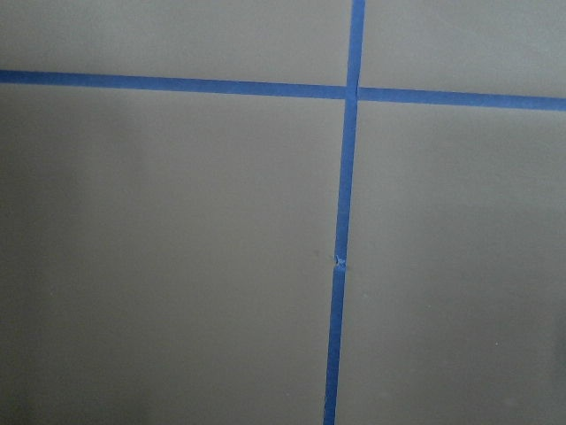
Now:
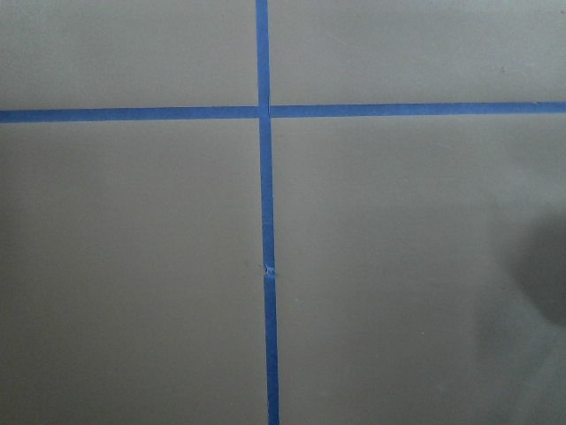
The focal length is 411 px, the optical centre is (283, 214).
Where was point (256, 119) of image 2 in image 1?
[342, 101]
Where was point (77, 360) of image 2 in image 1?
[136, 335]
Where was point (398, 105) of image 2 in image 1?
[499, 96]
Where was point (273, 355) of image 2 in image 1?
[336, 350]
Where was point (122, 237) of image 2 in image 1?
[191, 215]
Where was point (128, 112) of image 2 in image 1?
[208, 83]
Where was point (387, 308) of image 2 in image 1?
[461, 314]
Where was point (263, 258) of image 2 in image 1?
[334, 249]
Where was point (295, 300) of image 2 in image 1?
[364, 296]
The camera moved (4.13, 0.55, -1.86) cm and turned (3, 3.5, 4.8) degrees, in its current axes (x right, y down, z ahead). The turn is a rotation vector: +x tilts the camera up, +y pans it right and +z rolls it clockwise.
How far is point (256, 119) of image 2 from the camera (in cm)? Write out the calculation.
Match in image 1: (342, 101)
Lens distortion: small
Corrected for the turn = (342, 101) rotated by (-3, -3.5, -4.8) degrees = (307, 121)
Shift in x = 307 − 256 = 51 px
Pixels from centre = 307 − 283 = 24 px
Depth = (focal length × move right − pixels from centre × move ahead) / shift = (411 × 4.13 − 24 × (-1.86)) / 51 = (1697.43 − (-44.64)) / 51 = 1742.07 / 51 = 34.2 cm
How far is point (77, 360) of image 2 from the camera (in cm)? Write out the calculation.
Match in image 1: (136, 335)
Lens distortion: small
Corrected for the turn = (136, 335) rotated by (-3, -3.5, -4.8) degrees = (116, 376)
Shift in x = 116 − 77 = 39 px
Pixels from centre = 116 − 283 = -167 px
Depth = (focal length × move right − pixels from centre × move ahead) / shift = (411 × 4.13 − (-167) × (-1.86)) / 39 = (1697.43 − 310.62) / 39 = 1386.81 / 39 = 35.6 cm
